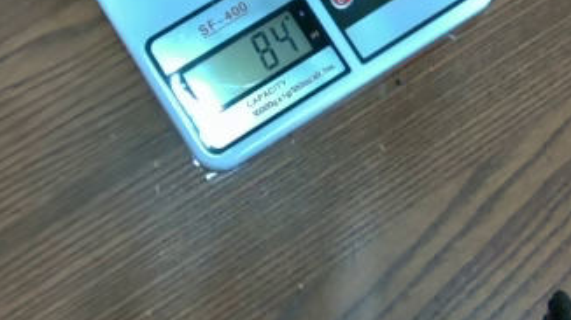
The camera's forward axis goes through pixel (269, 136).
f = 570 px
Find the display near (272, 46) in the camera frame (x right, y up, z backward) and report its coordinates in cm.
[0.1, 3.7, -23.5]

